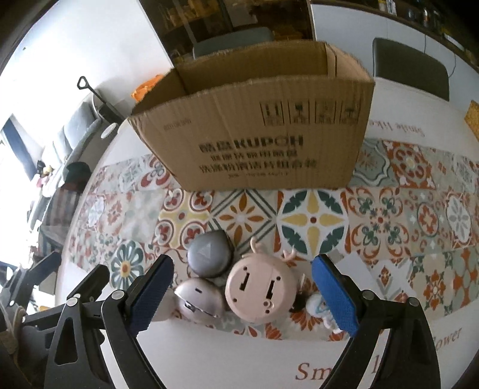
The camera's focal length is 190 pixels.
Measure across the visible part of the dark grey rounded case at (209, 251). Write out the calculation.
Actual size: about 5.1 cm
Edges: (203, 233), (218, 276)
Size in pixels = sqrt((218 - 203)^2 + (276 - 233)^2) = 46 px
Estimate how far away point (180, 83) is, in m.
0.23
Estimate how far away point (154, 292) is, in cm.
8.0
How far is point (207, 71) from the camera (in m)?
0.22
